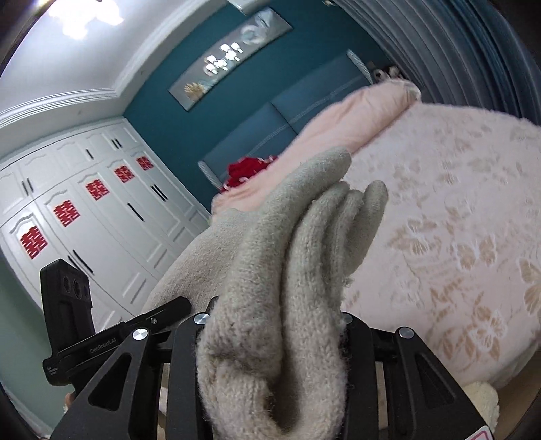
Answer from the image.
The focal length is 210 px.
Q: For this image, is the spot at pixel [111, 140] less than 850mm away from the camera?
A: no
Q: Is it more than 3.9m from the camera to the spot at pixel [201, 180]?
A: no
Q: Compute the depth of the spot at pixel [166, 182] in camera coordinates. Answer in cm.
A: 215.7cm, roughly.
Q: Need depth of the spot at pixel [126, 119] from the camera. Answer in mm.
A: It's roughly 1957mm from the lens.
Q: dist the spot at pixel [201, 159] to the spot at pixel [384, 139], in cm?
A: Approximately 187.8cm.
